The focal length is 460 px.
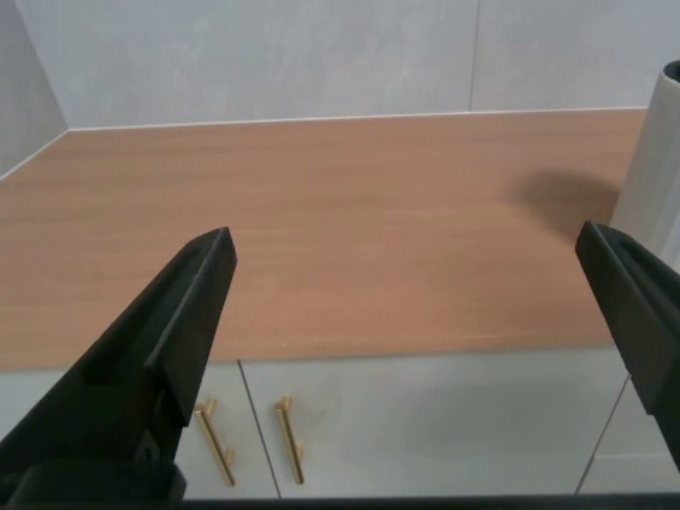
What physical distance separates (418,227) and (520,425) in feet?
0.86

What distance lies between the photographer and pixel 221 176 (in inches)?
28.21

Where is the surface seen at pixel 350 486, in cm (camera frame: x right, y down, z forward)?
(1.5, 30.7, 60.6)

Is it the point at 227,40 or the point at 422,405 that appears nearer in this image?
the point at 422,405

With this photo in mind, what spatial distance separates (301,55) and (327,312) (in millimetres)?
571

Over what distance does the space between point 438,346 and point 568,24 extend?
710 mm

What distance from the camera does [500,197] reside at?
0.62 m

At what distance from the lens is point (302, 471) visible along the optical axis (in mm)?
577

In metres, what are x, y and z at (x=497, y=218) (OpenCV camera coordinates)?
(0.200, -0.046, 0.572)

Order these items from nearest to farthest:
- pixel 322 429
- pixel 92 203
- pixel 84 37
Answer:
pixel 322 429 < pixel 92 203 < pixel 84 37

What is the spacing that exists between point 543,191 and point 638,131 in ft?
1.12

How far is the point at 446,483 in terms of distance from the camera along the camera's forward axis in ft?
1.99

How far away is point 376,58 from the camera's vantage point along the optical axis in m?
0.84

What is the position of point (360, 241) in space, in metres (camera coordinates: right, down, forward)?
(0.025, -0.016, 0.548)

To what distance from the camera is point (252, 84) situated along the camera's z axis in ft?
2.85

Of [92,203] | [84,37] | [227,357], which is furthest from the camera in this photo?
[84,37]

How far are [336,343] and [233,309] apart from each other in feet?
0.38

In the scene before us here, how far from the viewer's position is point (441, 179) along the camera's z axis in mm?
669

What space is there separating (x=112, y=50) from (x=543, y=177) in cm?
75.8

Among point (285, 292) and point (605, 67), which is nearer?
point (285, 292)

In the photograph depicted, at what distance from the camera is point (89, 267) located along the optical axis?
1.783 feet

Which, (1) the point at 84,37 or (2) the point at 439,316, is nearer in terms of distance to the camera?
(2) the point at 439,316

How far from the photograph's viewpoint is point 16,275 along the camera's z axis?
21.20 inches
